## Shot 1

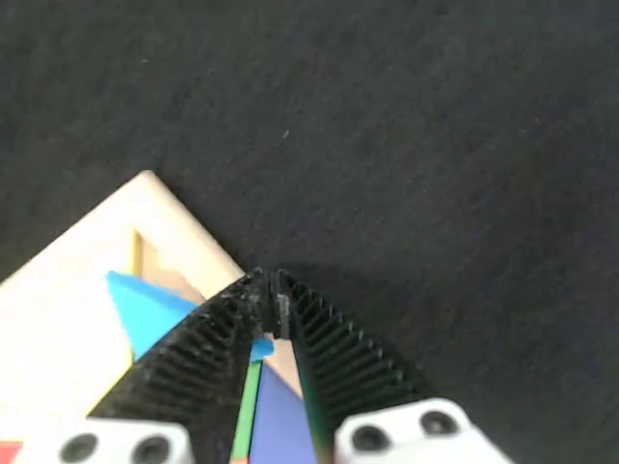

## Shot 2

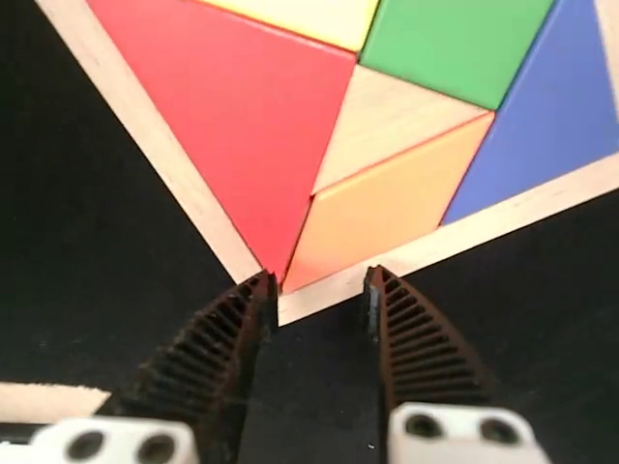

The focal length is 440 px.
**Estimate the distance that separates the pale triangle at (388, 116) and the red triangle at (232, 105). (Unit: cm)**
4.3cm.

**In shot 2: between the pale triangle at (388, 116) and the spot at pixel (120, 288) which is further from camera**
The spot at pixel (120, 288).

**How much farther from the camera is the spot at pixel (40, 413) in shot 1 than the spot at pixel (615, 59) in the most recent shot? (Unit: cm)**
2.2cm.

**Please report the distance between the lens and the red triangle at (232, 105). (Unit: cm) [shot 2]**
11.9cm.

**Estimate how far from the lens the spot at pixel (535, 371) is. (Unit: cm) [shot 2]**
16.3cm.

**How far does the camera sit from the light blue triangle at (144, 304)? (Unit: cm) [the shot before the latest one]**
11.9cm.

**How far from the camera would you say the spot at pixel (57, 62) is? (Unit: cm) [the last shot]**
11.5cm.

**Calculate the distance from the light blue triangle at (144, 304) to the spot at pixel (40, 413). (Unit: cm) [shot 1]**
5.6cm.

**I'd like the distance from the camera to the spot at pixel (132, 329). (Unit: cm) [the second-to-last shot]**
12.0cm.

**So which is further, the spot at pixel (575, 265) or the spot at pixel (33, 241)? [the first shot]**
The spot at pixel (575, 265).

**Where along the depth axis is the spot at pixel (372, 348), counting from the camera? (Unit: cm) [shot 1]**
9.7cm.

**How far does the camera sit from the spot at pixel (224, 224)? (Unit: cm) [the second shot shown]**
13.7cm.

